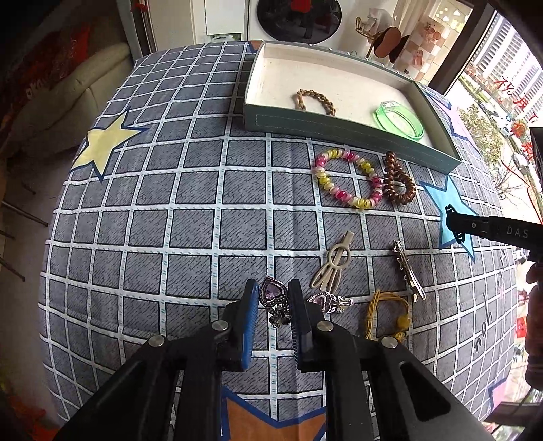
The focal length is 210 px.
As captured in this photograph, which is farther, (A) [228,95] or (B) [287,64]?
(B) [287,64]

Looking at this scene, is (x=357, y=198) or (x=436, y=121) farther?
(x=436, y=121)

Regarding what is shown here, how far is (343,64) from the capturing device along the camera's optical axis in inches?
10.35

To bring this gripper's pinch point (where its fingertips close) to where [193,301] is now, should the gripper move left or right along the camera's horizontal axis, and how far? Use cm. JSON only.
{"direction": "left", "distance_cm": 6.1}

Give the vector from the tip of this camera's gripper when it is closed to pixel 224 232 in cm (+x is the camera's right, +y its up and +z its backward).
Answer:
(-3.9, 3.5, -3.4)

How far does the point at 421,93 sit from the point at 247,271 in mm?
410

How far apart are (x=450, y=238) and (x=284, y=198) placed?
0.680 feet

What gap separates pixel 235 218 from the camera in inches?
6.66

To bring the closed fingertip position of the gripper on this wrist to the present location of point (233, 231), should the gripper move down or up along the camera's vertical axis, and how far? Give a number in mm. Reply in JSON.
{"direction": "up", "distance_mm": 35}

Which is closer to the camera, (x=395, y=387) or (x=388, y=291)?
(x=395, y=387)

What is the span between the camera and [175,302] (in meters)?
0.143

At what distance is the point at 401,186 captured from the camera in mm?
199

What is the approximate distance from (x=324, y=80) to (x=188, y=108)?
0.200m

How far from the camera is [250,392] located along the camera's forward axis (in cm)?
12.5

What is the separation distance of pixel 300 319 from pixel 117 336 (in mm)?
160

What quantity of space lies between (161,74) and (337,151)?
12.47 inches

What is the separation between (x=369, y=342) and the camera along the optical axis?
0.220ft

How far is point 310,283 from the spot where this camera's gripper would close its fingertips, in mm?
40

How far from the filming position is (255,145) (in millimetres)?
196

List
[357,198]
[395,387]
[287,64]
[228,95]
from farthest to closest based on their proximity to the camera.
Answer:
[287,64], [228,95], [357,198], [395,387]

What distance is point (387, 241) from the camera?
175mm

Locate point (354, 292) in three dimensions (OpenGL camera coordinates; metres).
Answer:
(0.066, -0.050, -0.158)

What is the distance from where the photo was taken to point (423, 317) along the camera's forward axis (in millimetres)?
153

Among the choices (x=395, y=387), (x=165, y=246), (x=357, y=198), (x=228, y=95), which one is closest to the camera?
(x=395, y=387)

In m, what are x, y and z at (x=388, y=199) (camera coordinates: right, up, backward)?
(0.118, 0.034, -0.191)

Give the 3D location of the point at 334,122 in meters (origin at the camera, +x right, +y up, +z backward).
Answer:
(0.059, 0.107, -0.178)

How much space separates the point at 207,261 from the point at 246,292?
0.226 feet
